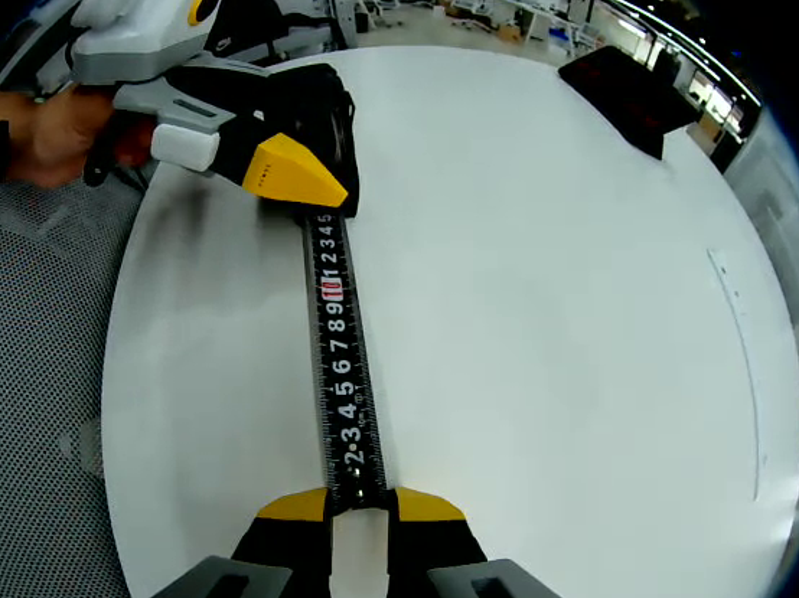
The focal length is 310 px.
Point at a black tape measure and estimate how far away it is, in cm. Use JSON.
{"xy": [355, 479], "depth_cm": 10.6}
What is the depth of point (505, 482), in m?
0.12
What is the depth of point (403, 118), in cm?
21.2
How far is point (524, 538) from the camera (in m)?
0.11
